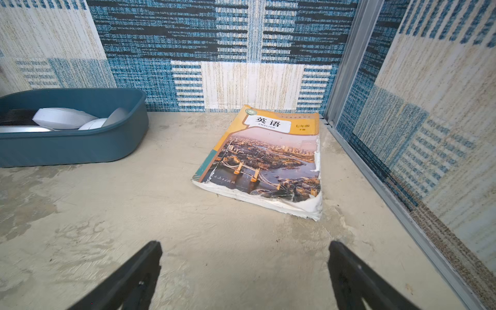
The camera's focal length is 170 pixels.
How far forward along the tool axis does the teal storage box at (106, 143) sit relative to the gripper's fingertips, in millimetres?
189 mm.
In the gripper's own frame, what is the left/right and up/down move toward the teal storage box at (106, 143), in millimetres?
222 mm to the left, 22 mm down.
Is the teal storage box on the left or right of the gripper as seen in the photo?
Left.
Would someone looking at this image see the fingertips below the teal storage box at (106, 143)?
Yes.
